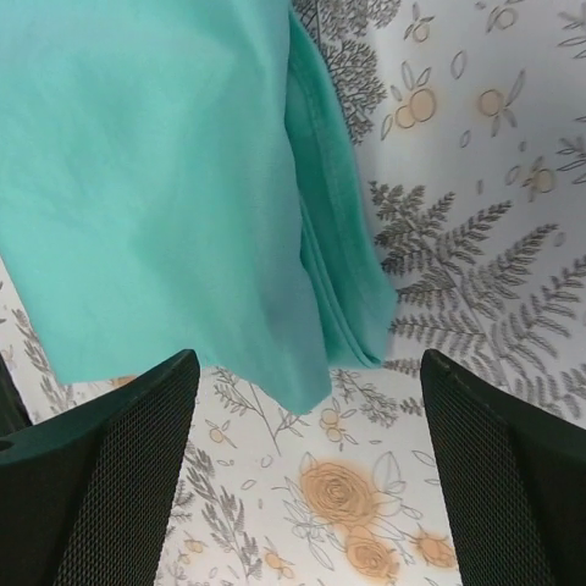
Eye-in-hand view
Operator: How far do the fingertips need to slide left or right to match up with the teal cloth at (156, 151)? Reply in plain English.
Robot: I'd say 62 millimeters left.
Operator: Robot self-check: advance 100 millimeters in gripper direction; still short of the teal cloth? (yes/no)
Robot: no
